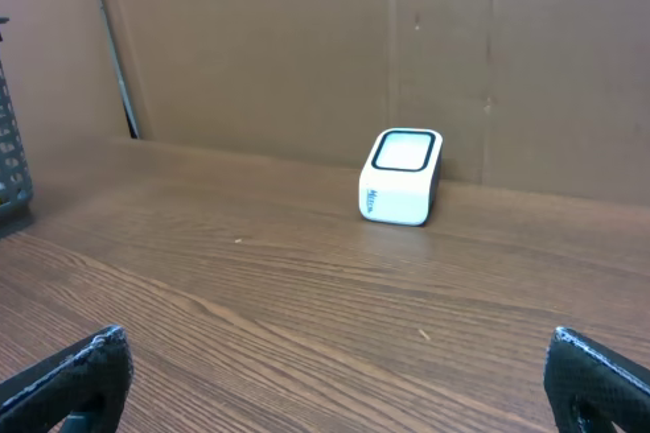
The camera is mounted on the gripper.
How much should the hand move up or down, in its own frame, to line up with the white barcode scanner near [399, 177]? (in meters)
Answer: 0.127 down
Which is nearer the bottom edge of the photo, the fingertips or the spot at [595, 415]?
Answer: the spot at [595, 415]
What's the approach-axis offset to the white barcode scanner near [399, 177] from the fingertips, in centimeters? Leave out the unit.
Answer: 41.2
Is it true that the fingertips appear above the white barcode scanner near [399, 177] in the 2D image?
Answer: no
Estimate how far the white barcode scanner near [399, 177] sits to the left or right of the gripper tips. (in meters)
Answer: 0.075 right
